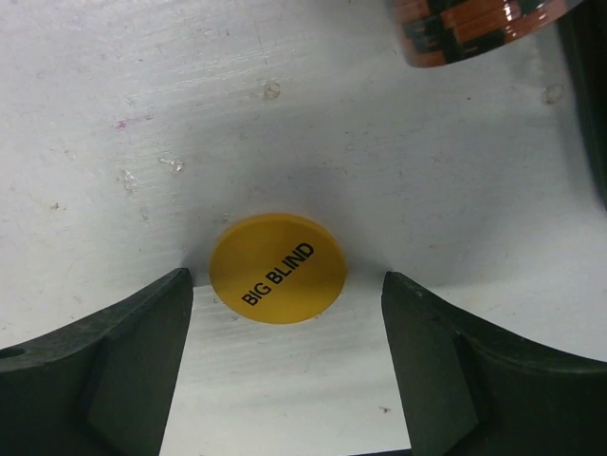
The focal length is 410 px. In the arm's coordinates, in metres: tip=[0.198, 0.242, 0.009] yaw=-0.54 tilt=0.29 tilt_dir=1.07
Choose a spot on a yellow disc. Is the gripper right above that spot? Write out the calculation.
Yellow disc: at (276, 270)
Spot straight below the gripper: (286, 277)
Gap right in the image ≈ -0.003 m
Gap up in the image ≈ 0.004 m
Image right, in the arm's axes = (cos(yaw), sin(yaw)) = (cos(-0.54), sin(-0.54)) = (0.858, -0.514)
Image up, in the arm's axes = (-sin(yaw), cos(yaw)) = (0.514, 0.858)
Move = gap right × image right + gap up × image up = -0.003 × (0.858, -0.514) + 0.004 × (0.514, 0.858) = (-0.001, 0.005) m
Goal = tip + move = (0.198, 0.242) + (-0.001, 0.005) = (0.197, 0.247) m
Length of the move = √((-0.001)² + 0.005²) = 0.005 m
Lined up (within 0.02 m)? 0.005 < 0.02, so yes
